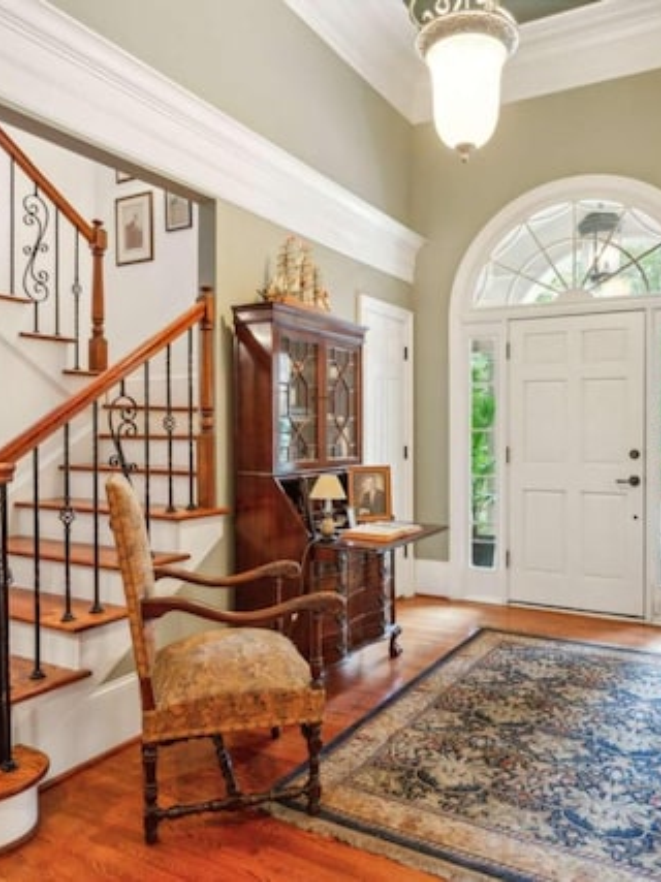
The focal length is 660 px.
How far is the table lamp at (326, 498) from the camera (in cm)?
335.9
